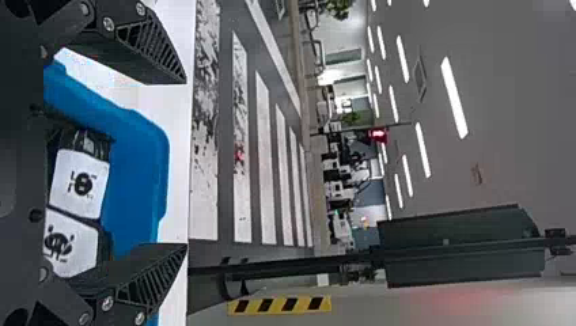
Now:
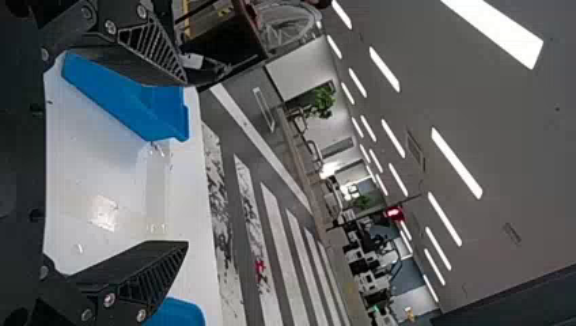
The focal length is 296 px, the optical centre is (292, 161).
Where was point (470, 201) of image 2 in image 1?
[453, 139]
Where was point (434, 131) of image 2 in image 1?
[446, 61]
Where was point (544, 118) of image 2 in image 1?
[559, 71]
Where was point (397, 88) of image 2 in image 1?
[425, 3]
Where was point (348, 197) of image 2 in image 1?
[340, 111]
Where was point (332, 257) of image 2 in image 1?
[309, 160]
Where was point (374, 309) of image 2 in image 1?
[334, 212]
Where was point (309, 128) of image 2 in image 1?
[319, 26]
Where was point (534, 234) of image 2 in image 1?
[496, 180]
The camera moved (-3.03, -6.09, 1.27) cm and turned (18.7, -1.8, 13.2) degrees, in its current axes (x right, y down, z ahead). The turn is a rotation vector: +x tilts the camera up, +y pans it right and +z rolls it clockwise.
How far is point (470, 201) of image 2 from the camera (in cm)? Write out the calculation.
In image 1: (453, 139)
Lens distortion: small
Without the rotation = (453, 139) rotated by (-18.7, 1.8, -13.2) degrees = (468, 198)
Disparity in y = 198 − 201 = -3 px, too small to triangulate
Estimated depth ≈ 455.9 cm
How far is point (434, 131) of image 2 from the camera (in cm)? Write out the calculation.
In image 1: (446, 61)
Lens distortion: small
Without the rotation = (446, 61) rotated by (-18.7, 1.8, -13.2) degrees = (432, 128)
Disparity in y = 128 − 131 = -3 px, too small to triangulate
Estimated depth ≈ 471.5 cm
